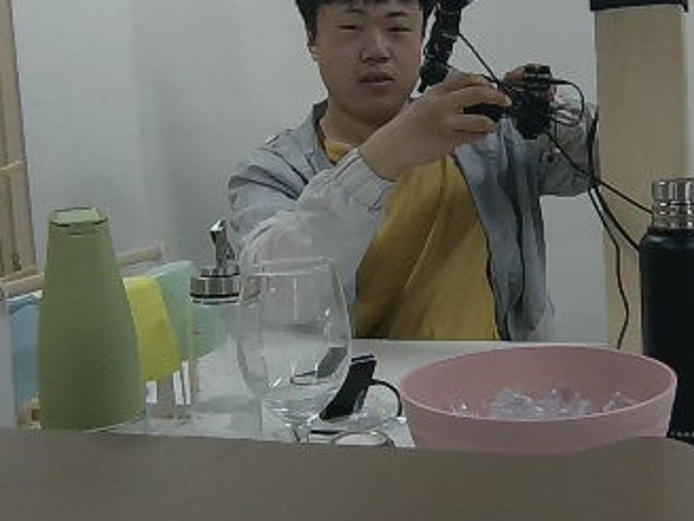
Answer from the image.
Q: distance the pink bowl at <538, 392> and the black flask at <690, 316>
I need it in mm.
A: approximately 133 mm
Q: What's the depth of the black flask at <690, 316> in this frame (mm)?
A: approximately 745 mm
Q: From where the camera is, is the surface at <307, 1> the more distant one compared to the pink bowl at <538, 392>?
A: yes
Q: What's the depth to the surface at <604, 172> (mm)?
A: approximately 1081 mm
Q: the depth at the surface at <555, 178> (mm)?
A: approximately 1424 mm
